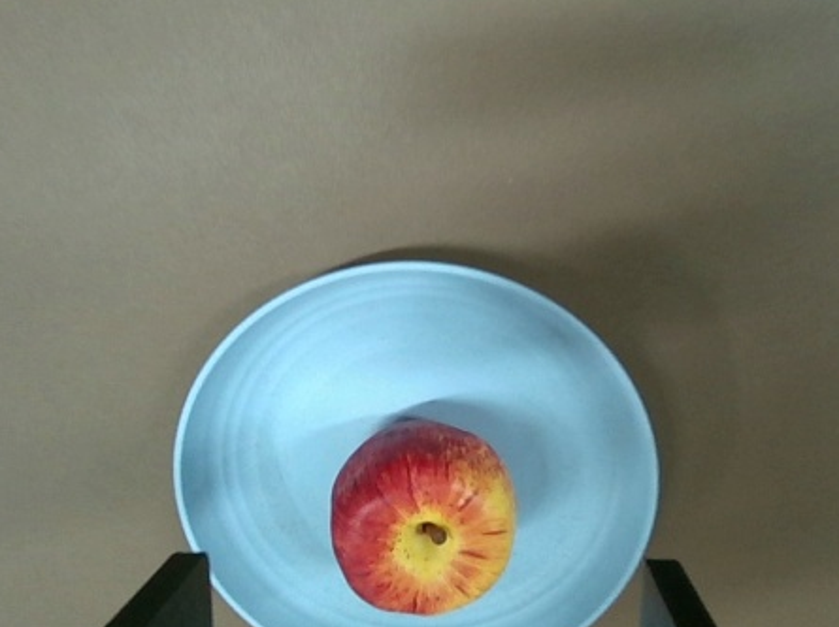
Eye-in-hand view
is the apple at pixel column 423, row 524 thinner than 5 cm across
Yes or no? No.
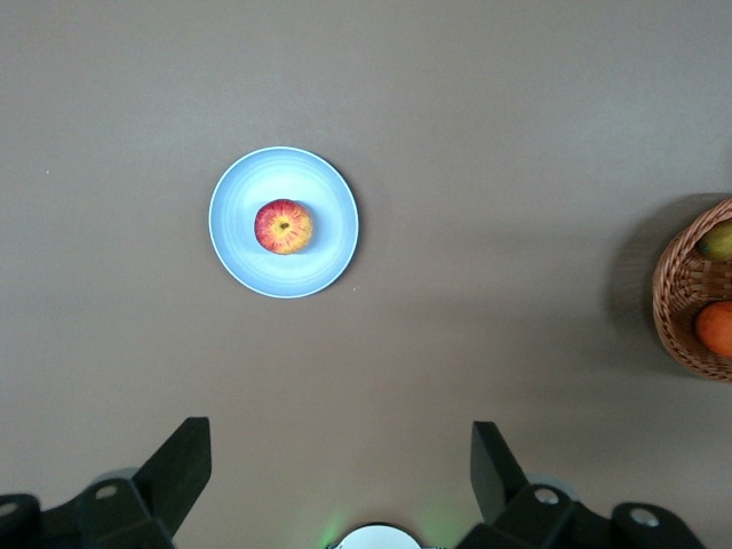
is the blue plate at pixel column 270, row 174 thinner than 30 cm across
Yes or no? Yes.
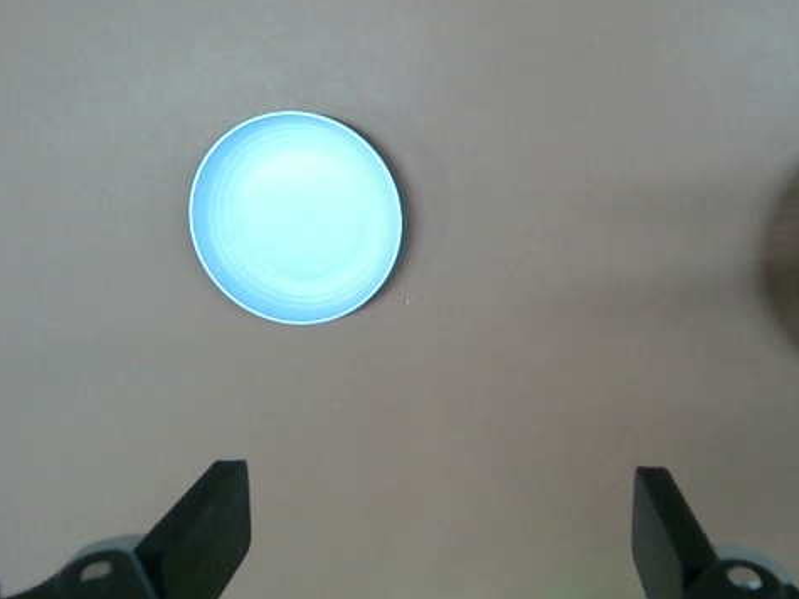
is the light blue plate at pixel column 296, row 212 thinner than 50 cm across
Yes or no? Yes.
